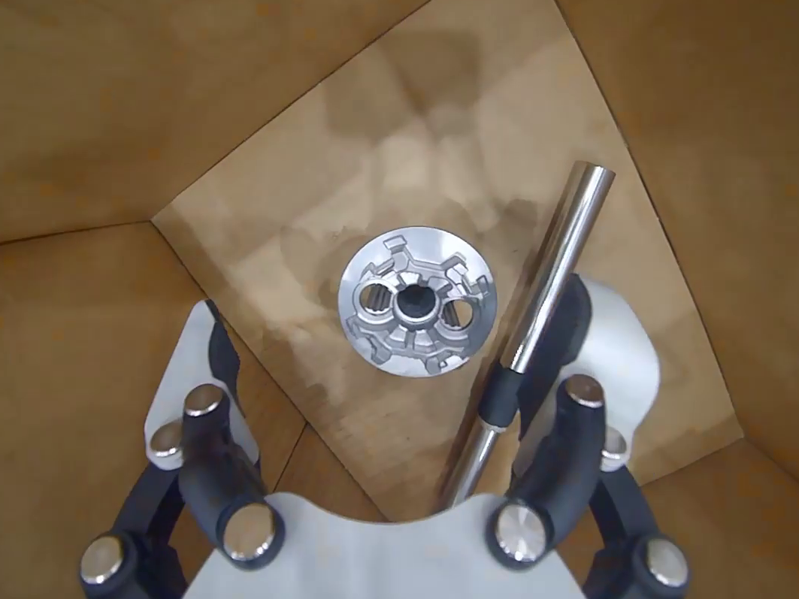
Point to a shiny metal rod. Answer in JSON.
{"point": [559, 258]}
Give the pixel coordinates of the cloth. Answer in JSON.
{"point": null}
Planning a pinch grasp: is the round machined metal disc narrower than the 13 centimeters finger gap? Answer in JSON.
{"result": true}
